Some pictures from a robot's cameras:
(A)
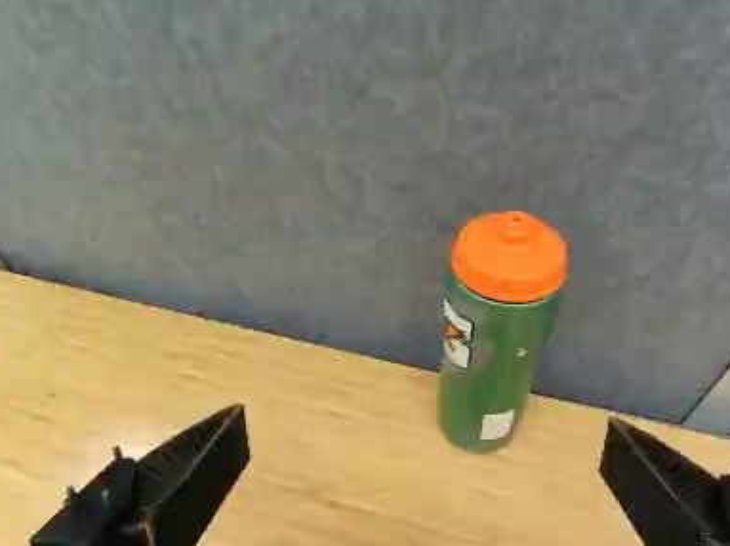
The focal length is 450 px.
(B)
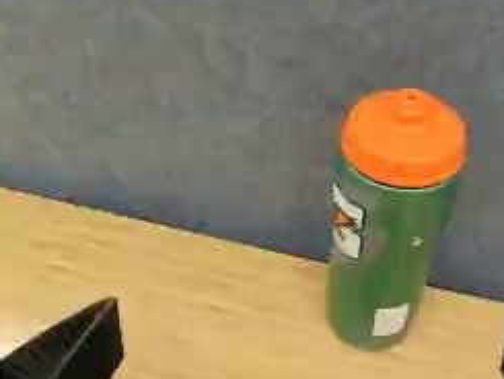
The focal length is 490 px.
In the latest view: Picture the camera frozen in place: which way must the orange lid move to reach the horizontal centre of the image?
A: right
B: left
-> B
